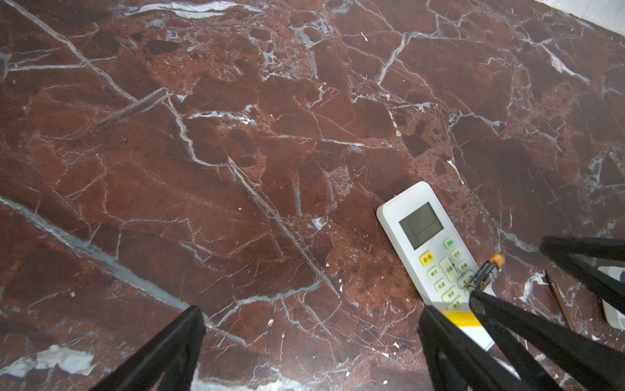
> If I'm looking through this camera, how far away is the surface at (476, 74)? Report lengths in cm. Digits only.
26.4
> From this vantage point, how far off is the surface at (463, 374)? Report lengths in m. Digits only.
0.068
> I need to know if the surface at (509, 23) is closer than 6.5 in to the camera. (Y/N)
N
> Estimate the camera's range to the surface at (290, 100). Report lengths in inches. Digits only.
8.3
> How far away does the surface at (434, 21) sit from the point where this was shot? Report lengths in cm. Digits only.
27.2
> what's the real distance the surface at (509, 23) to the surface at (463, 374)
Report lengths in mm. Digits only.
421
